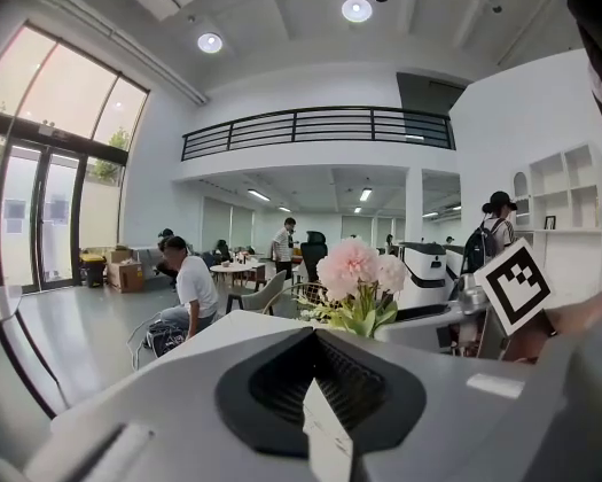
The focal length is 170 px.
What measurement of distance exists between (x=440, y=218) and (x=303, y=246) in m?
6.021

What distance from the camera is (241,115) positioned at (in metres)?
3.469

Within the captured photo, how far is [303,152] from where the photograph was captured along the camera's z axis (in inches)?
116.72

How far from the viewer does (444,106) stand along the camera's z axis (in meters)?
3.110

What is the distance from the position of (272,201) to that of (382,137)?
402.1cm

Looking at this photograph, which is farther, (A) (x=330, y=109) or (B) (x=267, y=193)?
(B) (x=267, y=193)

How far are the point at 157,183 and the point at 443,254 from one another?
5.580m

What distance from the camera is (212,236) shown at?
5.516 m

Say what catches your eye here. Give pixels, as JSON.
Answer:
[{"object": "flowers", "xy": [349, 270]}]

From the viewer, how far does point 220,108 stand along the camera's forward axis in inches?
142.74

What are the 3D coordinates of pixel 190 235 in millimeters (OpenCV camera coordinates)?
(-3207, -159, 4613)

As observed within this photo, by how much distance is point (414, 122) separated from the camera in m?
2.608

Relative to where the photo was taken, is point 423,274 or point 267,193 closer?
point 423,274

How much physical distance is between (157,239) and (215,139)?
9.042 ft

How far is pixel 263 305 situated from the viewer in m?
1.218

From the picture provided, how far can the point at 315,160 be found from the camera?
9.539 feet

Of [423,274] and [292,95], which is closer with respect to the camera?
[423,274]

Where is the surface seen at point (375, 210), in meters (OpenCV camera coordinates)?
(2.556, -1.060, 5.608)
